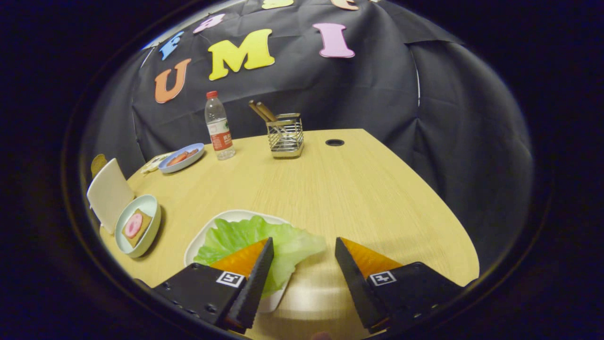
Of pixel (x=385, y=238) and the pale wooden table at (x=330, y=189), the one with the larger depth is the pale wooden table at (x=330, y=189).
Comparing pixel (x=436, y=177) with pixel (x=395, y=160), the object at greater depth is pixel (x=436, y=177).
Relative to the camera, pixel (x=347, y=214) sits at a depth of 20 centimeters.
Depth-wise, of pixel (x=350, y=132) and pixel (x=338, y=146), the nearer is pixel (x=338, y=146).
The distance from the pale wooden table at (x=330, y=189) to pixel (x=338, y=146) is 21 centimeters.
